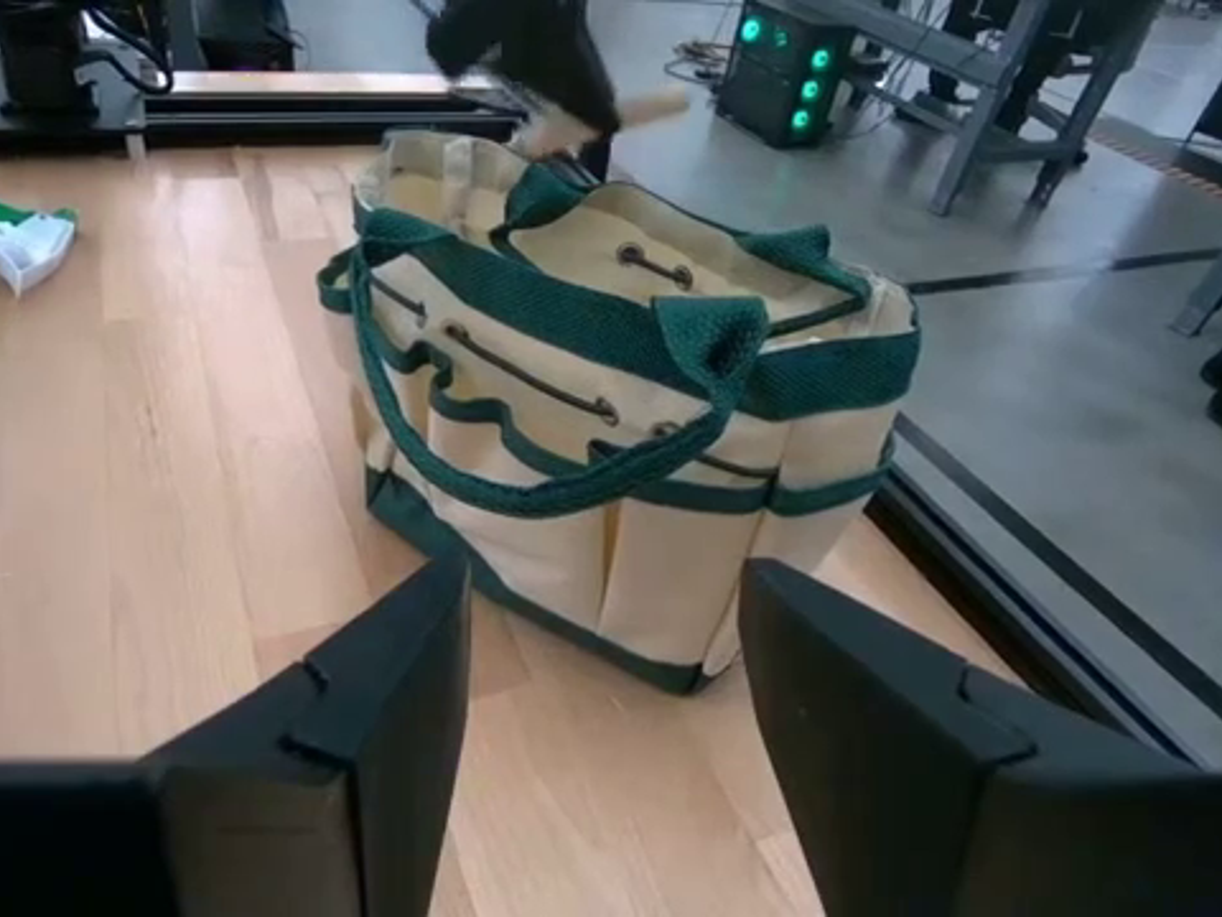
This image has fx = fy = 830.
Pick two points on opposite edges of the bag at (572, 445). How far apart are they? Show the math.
Real span ≈ 16.5 cm
Edges: (509, 606), (669, 204)
Apparent span = √((669 − 509)² + (606 − 204)²) = 433 px
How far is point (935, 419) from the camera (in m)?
2.012
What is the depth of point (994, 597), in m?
0.357
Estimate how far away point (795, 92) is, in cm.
320.7
